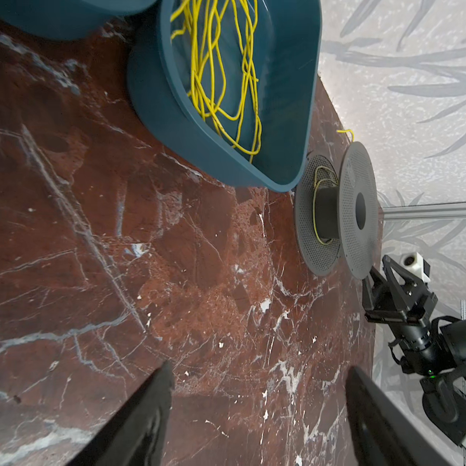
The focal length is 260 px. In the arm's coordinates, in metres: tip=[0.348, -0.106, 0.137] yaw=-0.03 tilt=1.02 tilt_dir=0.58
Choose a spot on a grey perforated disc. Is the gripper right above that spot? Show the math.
Grey perforated disc: at (358, 177)
Spot straight below the gripper: (96, 323)
Offset right in the image ~ 0.329 m
Offset up in the image ~ 0.143 m
Image right, in the arm's axes = (cos(yaw), sin(yaw)) = (cos(-0.03), sin(-0.03)) = (1.000, -0.030)
Image up, in the arm's axes = (-sin(yaw), cos(yaw)) = (0.030, 1.000)
Move = offset right * image right + offset up * image up = 0.329 * (1.000, -0.030) + 0.143 * (0.030, 1.000) = (0.333, 0.133) m
New position = tip + move = (0.348, -0.106) + (0.333, 0.133) = (0.681, 0.027) m
Length of the move = sqrt(0.333**2 + 0.133**2) = 0.359 m
Lined up (within 0.02 m)? 0.359 >= 0.02, so no
